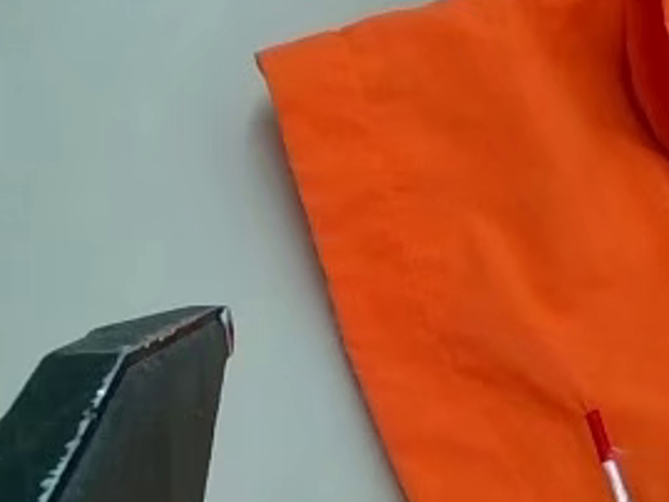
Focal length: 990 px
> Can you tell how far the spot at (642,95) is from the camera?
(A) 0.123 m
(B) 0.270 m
(B) 0.270 m
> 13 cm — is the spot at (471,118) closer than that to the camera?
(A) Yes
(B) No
(B) No
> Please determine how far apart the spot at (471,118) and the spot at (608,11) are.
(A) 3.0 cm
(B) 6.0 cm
(B) 6.0 cm
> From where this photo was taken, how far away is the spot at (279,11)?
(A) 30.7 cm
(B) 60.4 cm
(A) 30.7 cm
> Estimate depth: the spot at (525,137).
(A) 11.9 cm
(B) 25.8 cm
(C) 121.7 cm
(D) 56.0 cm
(B) 25.8 cm
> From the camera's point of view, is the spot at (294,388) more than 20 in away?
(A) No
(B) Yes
(A) No
